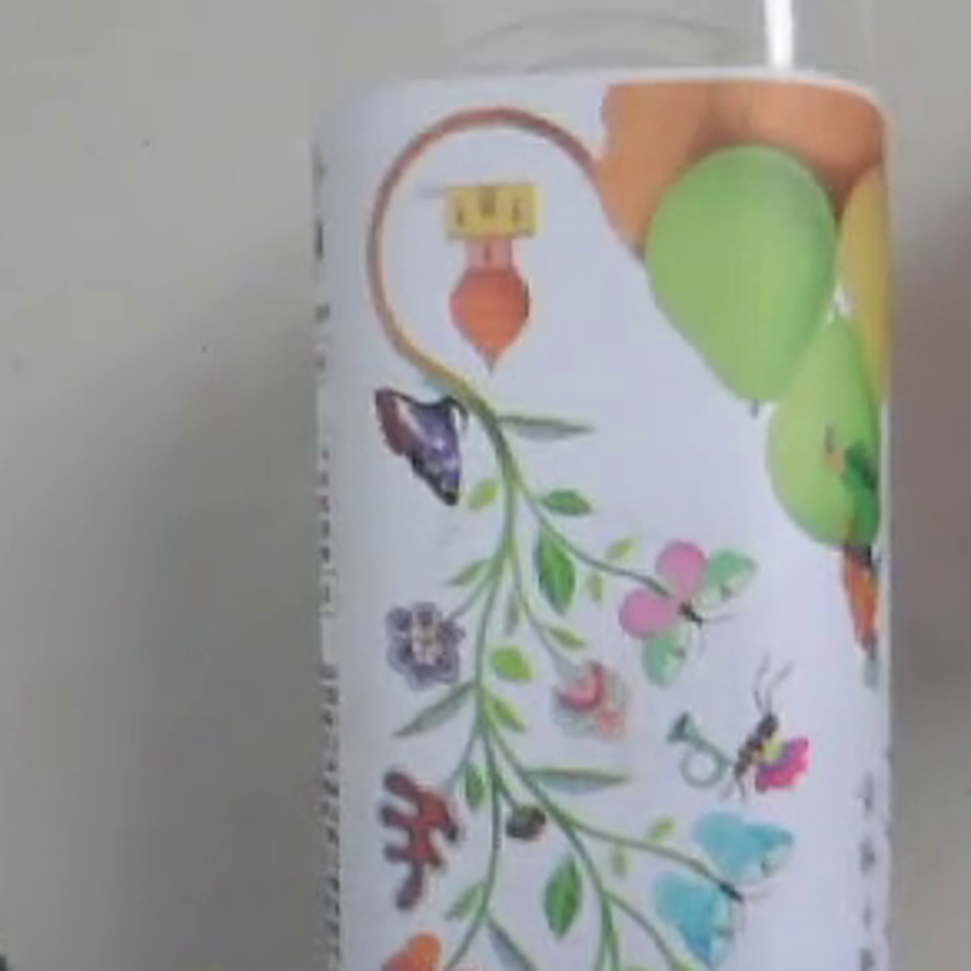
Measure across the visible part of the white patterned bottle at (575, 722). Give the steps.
Actual span ≈ 5.7 cm
Opposite edges: (331, 724), (886, 720)
Span in the image = √((886 - 331)² + (724 - 720)²) = 555 px
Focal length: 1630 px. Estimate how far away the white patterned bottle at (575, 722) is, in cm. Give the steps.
Depth = focal length × actual span / span in the image = 1630 × 5.7 / 555 = 16.7 cm
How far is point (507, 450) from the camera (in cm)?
16.0
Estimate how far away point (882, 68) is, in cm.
21.4
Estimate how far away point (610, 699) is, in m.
0.16
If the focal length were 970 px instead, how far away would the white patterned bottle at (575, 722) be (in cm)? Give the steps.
Depth = focal length × actual span / span in the image = 970 × 5.7 / 555 = 10.0 cm
